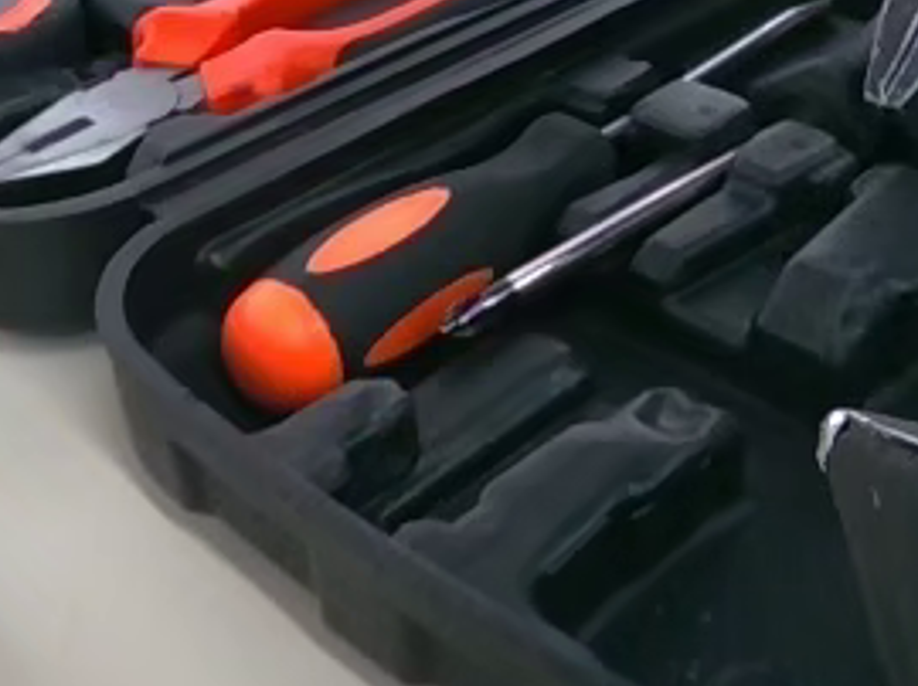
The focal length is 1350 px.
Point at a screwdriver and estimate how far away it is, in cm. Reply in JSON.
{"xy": [368, 286], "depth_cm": 20.6}
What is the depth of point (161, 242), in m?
0.212
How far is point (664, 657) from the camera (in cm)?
16.6
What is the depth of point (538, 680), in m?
0.147
